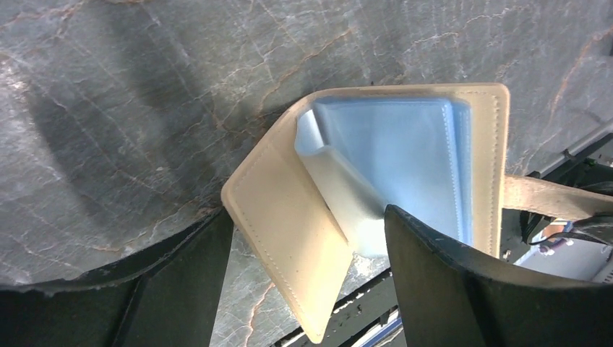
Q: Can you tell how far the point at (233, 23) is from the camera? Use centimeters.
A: approximately 12.5 centimeters
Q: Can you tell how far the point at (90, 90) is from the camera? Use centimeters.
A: approximately 10.9 centimeters
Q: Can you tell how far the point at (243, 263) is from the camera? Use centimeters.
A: approximately 16.9 centimeters
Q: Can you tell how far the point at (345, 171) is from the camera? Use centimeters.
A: approximately 13.4 centimeters
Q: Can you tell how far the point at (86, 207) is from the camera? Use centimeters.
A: approximately 12.0 centimeters
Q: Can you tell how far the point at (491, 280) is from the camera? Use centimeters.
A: approximately 6.4 centimeters
